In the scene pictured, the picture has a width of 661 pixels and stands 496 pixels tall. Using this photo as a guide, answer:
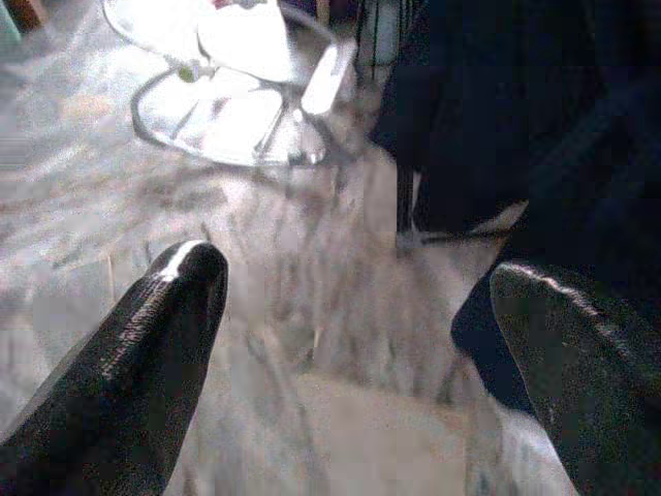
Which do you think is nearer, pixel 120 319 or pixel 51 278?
pixel 120 319

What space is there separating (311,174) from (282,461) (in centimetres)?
70.5

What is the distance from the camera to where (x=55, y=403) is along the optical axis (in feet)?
0.177

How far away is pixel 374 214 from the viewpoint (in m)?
1.050

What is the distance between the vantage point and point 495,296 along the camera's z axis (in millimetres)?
102

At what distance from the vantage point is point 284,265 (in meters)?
0.961

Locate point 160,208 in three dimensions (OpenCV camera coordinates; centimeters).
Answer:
(-44.1, -10.1, 106.9)

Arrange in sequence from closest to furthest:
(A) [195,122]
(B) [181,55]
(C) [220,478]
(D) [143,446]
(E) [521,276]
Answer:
(D) [143,446] → (E) [521,276] → (C) [220,478] → (B) [181,55] → (A) [195,122]

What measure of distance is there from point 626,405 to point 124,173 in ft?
4.171

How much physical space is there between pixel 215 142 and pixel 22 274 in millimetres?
586

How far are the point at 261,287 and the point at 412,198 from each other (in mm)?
377

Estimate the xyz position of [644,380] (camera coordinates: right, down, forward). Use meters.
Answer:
(0.045, 0.019, 0.060)

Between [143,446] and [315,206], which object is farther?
[315,206]

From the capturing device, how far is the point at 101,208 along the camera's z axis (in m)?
1.071

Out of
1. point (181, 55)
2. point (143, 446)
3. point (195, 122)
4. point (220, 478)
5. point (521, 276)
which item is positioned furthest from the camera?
point (195, 122)

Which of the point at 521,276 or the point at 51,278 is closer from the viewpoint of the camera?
the point at 521,276

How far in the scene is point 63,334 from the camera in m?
0.864

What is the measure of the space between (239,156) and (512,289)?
3.820 ft

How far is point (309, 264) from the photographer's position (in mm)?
962

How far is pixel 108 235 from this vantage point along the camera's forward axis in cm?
101.6

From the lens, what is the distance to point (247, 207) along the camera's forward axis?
1067 mm

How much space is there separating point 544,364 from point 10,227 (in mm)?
1272

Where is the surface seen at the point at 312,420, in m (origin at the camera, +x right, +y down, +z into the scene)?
(-0.039, 0.314, 0.765)
